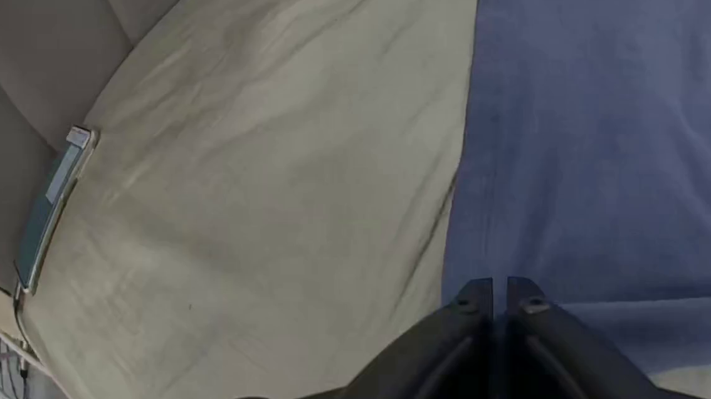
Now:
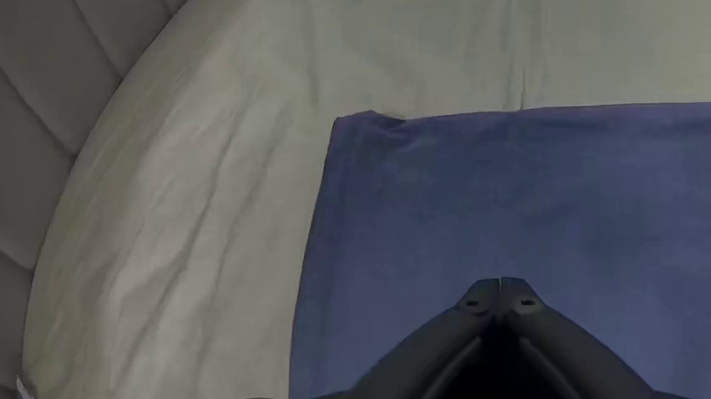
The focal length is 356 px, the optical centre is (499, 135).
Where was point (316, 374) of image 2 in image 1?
[522, 34]
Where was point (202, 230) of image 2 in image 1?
out of view
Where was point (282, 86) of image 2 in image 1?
out of view
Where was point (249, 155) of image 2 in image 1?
out of view
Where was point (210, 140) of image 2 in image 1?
out of view
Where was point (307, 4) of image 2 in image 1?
out of view
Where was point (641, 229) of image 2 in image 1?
out of view
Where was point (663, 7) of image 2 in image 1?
out of view
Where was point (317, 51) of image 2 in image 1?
out of view
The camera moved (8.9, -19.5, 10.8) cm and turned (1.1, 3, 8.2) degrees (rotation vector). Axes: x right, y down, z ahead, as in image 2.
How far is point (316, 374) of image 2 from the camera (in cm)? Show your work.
In image 1: (522, 34)
Lens distortion: too large to triangulate
Depth by eye ≈ 14.4 cm
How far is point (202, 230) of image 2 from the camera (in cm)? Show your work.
In image 1: out of view, so can't triangulate
Depth by eye ≈ 19.1 cm
